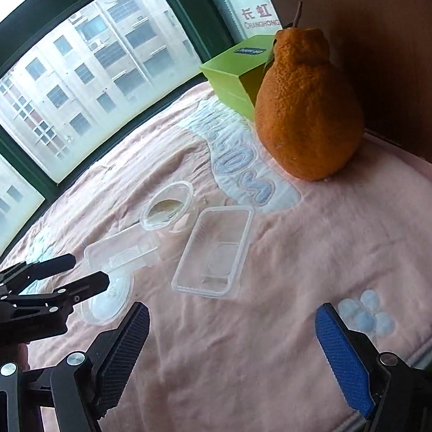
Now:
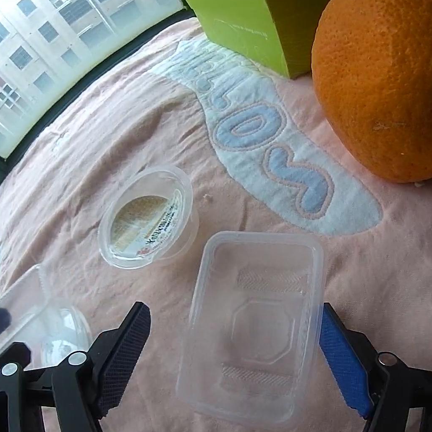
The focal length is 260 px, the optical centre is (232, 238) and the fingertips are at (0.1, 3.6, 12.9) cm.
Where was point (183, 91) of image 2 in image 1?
[198, 140]
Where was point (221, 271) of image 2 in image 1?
[207, 235]
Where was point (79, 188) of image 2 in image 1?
[126, 200]
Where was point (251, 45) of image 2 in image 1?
[241, 107]
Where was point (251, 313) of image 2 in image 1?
[220, 253]
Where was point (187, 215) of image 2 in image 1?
[190, 204]
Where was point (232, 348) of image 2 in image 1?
[208, 271]
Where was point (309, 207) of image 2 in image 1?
[259, 200]
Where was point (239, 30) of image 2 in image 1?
[232, 96]
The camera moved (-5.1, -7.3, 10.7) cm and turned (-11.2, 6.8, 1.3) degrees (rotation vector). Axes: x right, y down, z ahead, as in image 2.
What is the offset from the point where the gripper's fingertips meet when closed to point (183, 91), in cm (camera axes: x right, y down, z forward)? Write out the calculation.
Match in image 1: (198, 140)
Lens distortion: too large to triangulate
Depth ≈ 25.0 cm
Right of the camera ≈ -5.4 cm
Down from the camera ≈ -16.2 cm
From the fingertips = (right, down, depth) - fingertips = (-5.4, -16.2, 25.0) - (0.1, 3.6, 12.9) = (-5.5, -19.8, 12.1) cm
Between the fingers? no
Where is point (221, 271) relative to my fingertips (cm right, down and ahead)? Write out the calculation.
Match in image 1: (207, 235)
Lens distortion: small
With the camera's turn undone = (207, 235) rotated by (11.2, -6.8, -1.3) degrees = (174, 184)
Shift in y = 184 - 271 = -87 px
Pixels from centre = 184 - 238 = -54 px
Depth = (focal length · move down - pixels from centre · move ahead) / shift = (260 · (-7.3) - (-54) · 10.7) / (-87) = (-1898 - (-577.8)) / (-87) = -1320.2 / (-87) = 15.2 cm
Right of the camera = (x - centre x) · depth / focal length = (221 - 232) · 15.2 / 260 = -0.6 cm
Down from the camera = (y - centre y) · depth / focal length = (271 - 238) · 15.2 / 260 = 1.9 cm
From the fingertips = (right, down, depth) - fingertips = (-0.6, 1.9, 15.2) - (0.1, 3.6, 12.9) = (-0.7, -1.7, 2.3) cm
Between the fingers? no
